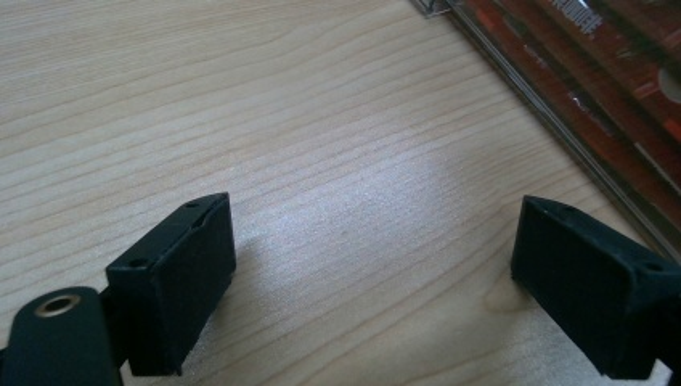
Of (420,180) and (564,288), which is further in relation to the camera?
(420,180)

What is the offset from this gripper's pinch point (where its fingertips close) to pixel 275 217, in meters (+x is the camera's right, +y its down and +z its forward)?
(-0.031, 0.001, 0.000)

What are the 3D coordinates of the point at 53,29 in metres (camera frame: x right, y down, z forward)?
(-0.124, -0.071, 0.150)

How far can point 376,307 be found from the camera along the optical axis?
10.2cm

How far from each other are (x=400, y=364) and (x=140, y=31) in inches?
6.53

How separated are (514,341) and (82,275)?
0.422 ft

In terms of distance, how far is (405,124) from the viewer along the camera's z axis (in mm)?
132

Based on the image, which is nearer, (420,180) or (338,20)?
(420,180)

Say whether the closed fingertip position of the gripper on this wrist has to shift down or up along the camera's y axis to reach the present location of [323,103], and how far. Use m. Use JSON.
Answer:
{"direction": "up", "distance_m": 0.042}

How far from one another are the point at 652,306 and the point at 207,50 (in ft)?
0.528

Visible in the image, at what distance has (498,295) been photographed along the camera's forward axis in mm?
105

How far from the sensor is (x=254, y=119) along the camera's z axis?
0.131m

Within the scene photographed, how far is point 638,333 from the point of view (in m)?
0.063

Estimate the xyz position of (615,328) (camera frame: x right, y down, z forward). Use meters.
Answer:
(0.051, 0.025, 0.064)

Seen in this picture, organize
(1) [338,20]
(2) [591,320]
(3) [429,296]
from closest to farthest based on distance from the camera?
1. (2) [591,320]
2. (3) [429,296]
3. (1) [338,20]

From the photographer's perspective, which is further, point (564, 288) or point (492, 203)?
point (492, 203)

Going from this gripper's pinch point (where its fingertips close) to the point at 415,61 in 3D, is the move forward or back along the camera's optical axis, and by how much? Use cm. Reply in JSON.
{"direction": "forward", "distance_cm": 3.3}

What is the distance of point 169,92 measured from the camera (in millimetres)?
135

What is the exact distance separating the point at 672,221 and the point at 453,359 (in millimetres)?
81

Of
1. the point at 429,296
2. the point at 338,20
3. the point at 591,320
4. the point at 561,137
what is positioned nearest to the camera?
the point at 591,320

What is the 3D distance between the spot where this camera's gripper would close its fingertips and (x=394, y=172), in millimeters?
19

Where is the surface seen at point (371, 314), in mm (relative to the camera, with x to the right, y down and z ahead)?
(9, 35, 102)

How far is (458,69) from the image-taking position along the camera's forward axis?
0.145 meters

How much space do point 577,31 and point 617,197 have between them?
0.057 meters

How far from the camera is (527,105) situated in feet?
0.450

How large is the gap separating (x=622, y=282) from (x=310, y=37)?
13.7cm

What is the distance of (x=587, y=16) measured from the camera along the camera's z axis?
0.110 meters
